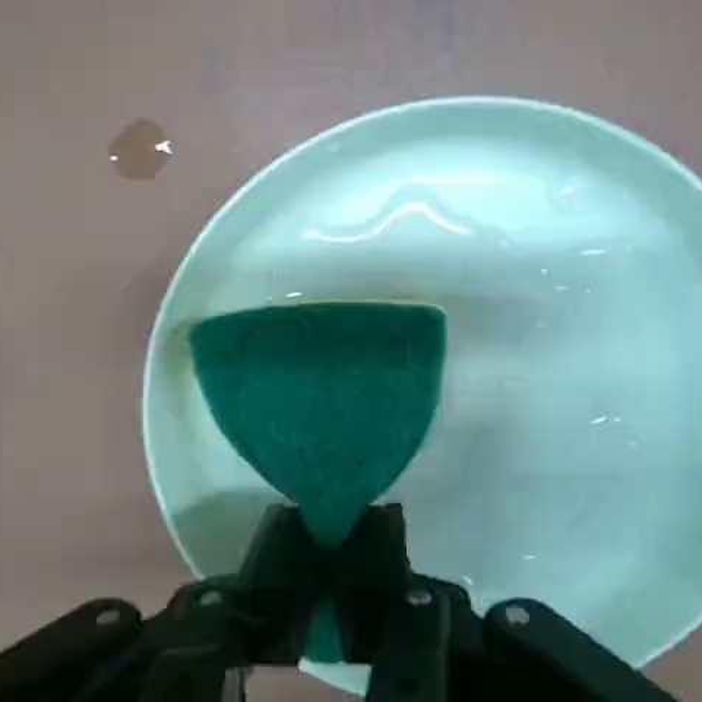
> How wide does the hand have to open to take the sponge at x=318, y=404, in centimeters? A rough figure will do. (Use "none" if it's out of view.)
5cm
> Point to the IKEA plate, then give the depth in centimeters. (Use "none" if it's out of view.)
x=600, y=364, 17cm
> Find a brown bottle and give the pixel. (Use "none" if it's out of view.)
none
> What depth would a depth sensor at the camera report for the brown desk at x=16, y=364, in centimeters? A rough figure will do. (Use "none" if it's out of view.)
19cm
